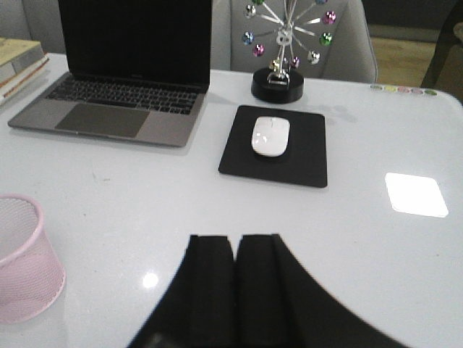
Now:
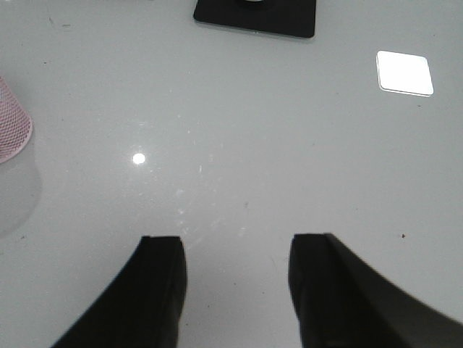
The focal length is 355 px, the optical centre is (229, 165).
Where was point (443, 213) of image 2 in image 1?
out of view
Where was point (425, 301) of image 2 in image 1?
out of view
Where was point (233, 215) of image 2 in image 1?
hidden
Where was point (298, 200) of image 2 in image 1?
[327, 244]
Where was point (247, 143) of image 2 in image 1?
[275, 198]
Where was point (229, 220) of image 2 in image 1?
hidden
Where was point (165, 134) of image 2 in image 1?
[199, 191]
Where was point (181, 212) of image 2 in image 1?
hidden
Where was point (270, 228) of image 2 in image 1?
hidden
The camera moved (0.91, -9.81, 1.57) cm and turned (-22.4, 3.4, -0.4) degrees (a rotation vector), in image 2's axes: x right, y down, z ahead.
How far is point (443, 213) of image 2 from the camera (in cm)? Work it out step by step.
Same point in image 1: out of view, so can't triangulate
Depth ≈ 35.3 cm
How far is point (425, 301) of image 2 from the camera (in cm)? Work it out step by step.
Same point in image 1: out of view, so can't triangulate
Depth ≈ 30.8 cm
